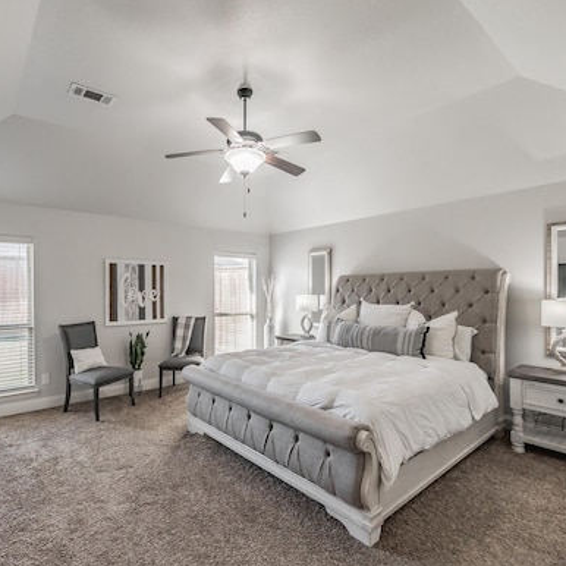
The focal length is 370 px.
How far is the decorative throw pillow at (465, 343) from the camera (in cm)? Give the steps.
Opposite edges: (468, 326), (459, 360)
Real size ≈ 35.3 cm
Size in the image = √((468 - 459)² + (360 - 326)²) = 35 px
Distance = focal length · real size / size in the image = 370 · 35.3 / 35 = 373.2 cm
